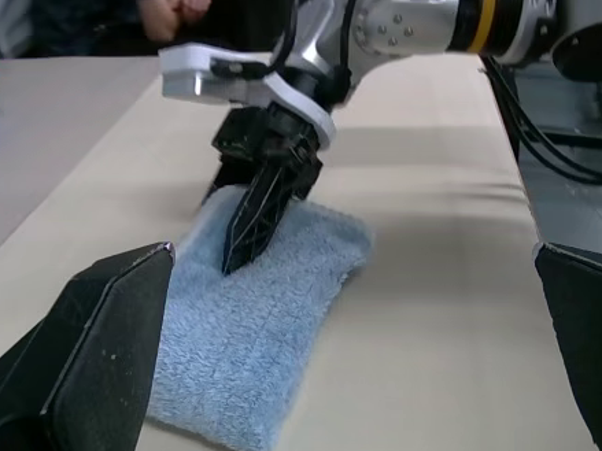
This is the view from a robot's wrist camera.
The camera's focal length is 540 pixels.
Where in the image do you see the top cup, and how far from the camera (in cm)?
I don't see any top cup in this image.

Does this frame include the towel?
Yes.

Which has the larger distance to the camera, the spot at pixel column 424, row 317 or the spot at pixel column 139, row 409? Tell me briefly.
It's the spot at pixel column 424, row 317.

